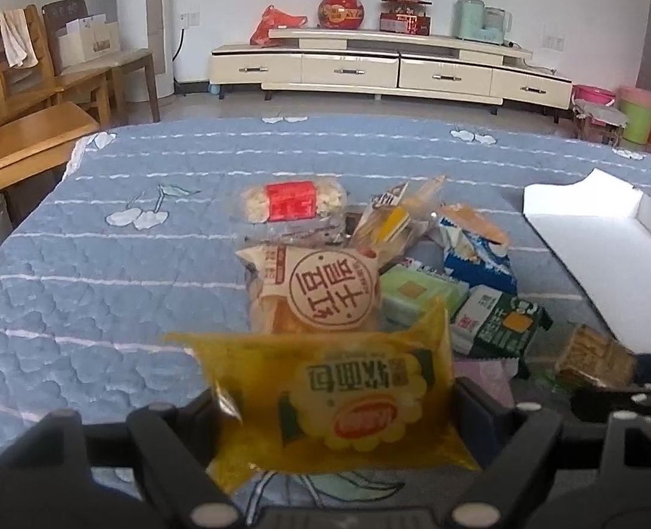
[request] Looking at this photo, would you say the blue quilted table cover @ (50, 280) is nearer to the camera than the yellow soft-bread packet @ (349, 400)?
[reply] Nope.
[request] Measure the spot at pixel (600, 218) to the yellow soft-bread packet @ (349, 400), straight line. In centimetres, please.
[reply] 39.1 cm.
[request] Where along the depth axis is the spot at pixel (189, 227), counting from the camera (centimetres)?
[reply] 36.2 cm.
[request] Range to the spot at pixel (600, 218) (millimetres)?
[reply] 391 mm.
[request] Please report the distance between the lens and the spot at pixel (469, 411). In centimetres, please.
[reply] 11.5 cm.
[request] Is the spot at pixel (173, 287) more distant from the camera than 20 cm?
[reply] Yep.
